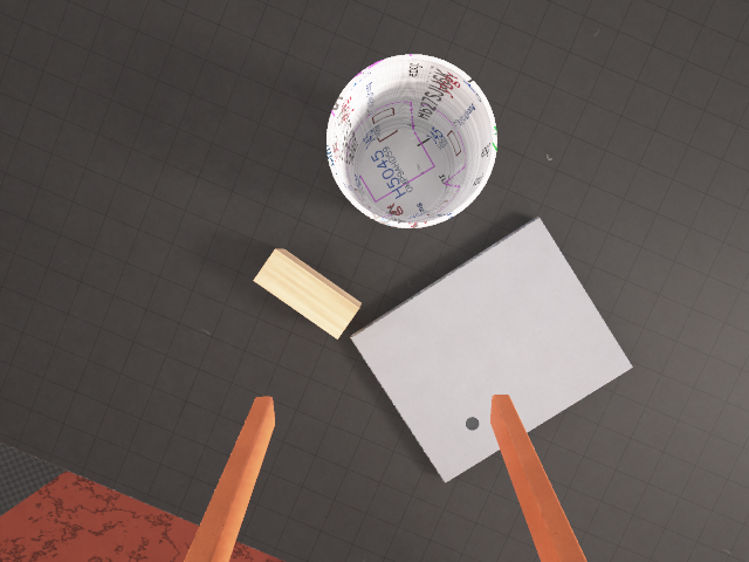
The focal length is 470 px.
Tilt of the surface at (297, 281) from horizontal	0 degrees
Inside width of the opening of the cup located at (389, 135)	6.7 centimeters
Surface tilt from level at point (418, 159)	0 degrees
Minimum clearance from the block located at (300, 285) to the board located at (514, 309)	0.6 centimeters
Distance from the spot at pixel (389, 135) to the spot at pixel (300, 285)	10.0 centimeters
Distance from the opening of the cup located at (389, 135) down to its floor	7.5 centimeters
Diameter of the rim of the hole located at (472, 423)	0.8 centimeters
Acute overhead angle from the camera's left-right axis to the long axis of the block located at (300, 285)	35 degrees
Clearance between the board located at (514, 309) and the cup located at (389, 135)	3.5 centimeters
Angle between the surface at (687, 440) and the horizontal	0 degrees
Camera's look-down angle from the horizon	86 degrees
